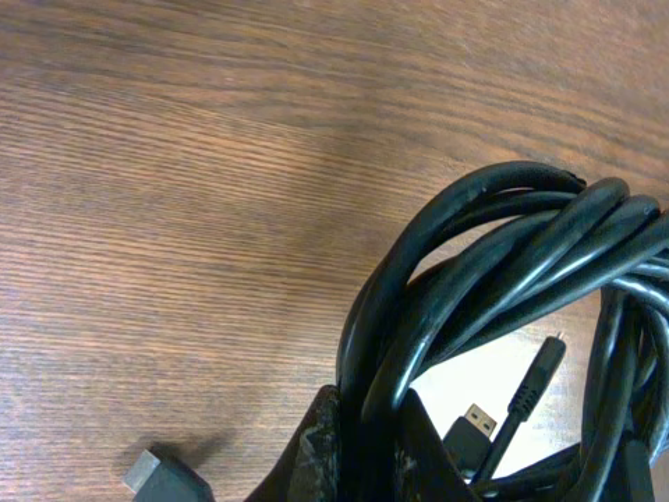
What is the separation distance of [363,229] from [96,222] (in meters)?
0.105

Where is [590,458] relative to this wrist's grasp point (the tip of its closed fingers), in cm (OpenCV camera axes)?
(6.0, 2.2, 1.9)

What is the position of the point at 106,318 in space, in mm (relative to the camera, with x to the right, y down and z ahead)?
(-88, 26, 185)

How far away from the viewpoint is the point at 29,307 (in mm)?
179

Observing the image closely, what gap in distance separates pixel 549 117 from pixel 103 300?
0.213m

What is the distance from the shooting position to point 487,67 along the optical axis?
0.667 feet

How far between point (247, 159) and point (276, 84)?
33 mm

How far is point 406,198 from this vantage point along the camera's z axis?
0.202 meters

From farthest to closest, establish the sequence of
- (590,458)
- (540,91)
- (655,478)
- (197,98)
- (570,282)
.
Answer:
1. (655,478)
2. (540,91)
3. (197,98)
4. (590,458)
5. (570,282)

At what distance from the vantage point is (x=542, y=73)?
0.208 meters

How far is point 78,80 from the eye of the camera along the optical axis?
175mm

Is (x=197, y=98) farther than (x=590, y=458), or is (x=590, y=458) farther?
(x=197, y=98)

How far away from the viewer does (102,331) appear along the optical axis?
0.606 feet

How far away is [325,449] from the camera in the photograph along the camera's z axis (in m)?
0.068

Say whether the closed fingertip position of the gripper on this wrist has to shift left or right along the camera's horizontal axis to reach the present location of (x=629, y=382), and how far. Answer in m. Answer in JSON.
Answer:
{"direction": "right", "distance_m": 0.071}

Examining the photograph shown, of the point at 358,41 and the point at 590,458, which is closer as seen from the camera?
the point at 590,458

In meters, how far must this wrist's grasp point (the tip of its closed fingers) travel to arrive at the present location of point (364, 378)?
0.010

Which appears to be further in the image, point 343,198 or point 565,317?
point 565,317

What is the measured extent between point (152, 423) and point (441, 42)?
0.204 meters

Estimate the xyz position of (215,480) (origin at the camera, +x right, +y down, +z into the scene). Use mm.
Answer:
(-51, 98, 199)

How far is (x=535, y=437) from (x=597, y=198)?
18.3 centimetres

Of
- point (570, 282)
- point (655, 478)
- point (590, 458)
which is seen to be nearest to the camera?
point (570, 282)

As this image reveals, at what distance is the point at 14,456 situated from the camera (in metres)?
0.184

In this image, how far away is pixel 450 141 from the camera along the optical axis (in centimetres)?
20.3

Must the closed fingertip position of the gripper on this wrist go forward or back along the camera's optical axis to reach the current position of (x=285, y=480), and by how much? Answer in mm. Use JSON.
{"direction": "back", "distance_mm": 34}

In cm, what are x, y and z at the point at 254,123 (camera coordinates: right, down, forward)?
(-3.2, -5.2, 18.7)

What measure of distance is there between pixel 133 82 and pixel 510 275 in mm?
158
